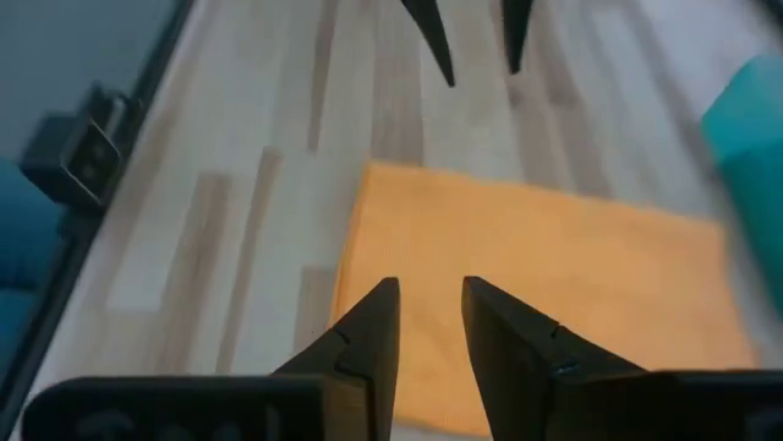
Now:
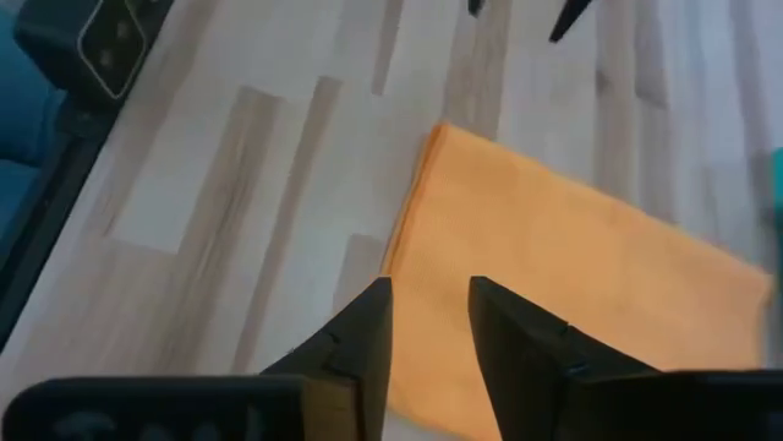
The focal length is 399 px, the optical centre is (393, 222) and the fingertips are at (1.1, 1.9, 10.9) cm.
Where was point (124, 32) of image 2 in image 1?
[101, 152]
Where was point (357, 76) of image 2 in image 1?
[294, 142]
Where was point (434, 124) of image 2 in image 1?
[365, 166]
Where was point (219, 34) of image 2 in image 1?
[180, 139]
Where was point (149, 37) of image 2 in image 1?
[124, 152]
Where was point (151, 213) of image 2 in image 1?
[135, 283]
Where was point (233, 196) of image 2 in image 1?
[200, 257]
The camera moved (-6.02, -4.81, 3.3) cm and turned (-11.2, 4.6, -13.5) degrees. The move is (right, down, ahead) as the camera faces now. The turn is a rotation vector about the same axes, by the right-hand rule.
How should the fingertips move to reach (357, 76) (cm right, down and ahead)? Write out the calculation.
Match in image 1: (294, 142)
Lens distortion: small
Without the rotation = (294, 142) rotated by (11.2, -4.6, 13.5) degrees = (285, 27)
Disparity in x = 285 - 357 = -72 px
Pixels from centre = 285 - 393 = -108 px
Depth = (focal length * move right - pixels from centre * move ahead) / disparity = (399 * (-6.02) - (-108) * 3.3) / (-72) = (-2401.98 - (-356.4)) / (-72) = -2045.58 / (-72) = 28.4 cm
Right of the camera = (x - centre x) * depth / focal length = (357 - 393) * 28.4 / 399 = -2.6 cm
Down from the camera = (y - centre y) * depth / focal length = (76 - 222) * 28.4 / 399 = -10.4 cm
Offset = (right, down, depth) - fingertips = (-2.6, -10.4, 28.4) - (1.1, 1.9, 10.9) = (-3.7, -12.3, 17.5) cm
Between the fingers? no
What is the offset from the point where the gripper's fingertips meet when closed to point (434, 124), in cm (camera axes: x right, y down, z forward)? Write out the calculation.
Match in image 1: (365, 166)
Lens distortion: small
Without the rotation = (365, 166) rotated by (11.2, -4.6, 13.5) degrees = (355, 74)
Disparity in x = 355 - 434 = -79 px
Pixels from centre = 355 - 393 = -38 px
Depth = (focal length * move right - pixels from centre * move ahead) / disparity = (399 * (-6.02) - (-38) * 3.3) / (-79) = (-2401.98 - (-125.4)) / (-79) = -2276.58 / (-79) = 28.8 cm
Right of the camera = (x - centre x) * depth / focal length = (434 - 393) * 28.8 / 399 = 3.0 cm
Down from the camera = (y - centre y) * depth / focal length = (124 - 222) * 28.8 / 399 = -7.1 cm
Offset = (right, down, depth) - fingertips = (3.0, -7.1, 28.8) - (1.1, 1.9, 10.9) = (1.9, -9.0, 17.9) cm
Between the fingers? no
